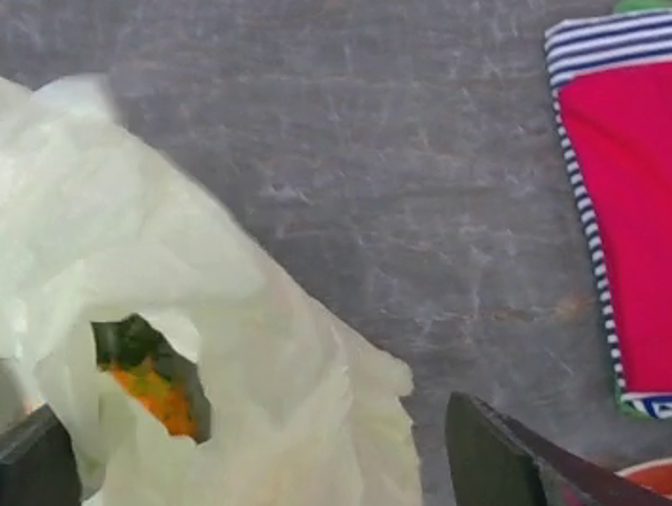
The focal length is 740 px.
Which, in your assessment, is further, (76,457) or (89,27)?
(89,27)

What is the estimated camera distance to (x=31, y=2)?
0.548m

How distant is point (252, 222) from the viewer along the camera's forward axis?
0.501 m

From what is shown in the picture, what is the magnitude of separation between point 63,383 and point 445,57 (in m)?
0.471

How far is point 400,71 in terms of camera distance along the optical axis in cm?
54.8

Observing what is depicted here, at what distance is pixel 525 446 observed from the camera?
11.2cm

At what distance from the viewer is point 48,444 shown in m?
0.116

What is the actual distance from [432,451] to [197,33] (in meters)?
0.339

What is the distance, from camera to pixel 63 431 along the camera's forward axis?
12.6cm

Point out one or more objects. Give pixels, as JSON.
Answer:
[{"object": "bag", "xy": [245, 400]}]

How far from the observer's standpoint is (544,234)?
20.21 inches

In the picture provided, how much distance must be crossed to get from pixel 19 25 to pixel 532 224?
15.59 inches

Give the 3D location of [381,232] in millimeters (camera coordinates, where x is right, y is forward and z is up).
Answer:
(30, 505, 13)

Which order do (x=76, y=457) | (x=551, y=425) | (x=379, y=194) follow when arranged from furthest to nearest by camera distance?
(x=379, y=194)
(x=551, y=425)
(x=76, y=457)

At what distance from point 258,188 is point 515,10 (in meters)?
0.238

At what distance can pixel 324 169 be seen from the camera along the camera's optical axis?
51.8cm

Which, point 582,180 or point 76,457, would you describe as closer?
point 76,457

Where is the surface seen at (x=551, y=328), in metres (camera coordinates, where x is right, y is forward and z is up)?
(0.140, 0.491, -0.050)
